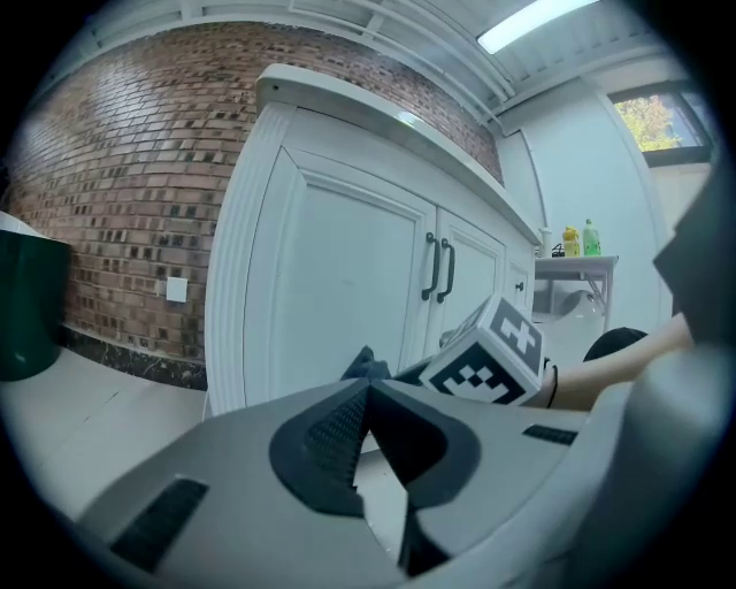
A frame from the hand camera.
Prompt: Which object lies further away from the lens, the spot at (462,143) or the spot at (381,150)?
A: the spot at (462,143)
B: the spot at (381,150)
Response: A: the spot at (462,143)

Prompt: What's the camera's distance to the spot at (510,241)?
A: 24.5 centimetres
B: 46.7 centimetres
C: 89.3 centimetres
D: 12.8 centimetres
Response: B: 46.7 centimetres

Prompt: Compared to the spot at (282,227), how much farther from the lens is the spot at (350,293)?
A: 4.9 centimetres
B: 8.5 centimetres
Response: A: 4.9 centimetres

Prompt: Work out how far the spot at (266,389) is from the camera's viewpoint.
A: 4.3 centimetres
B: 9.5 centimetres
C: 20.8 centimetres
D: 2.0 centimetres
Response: C: 20.8 centimetres

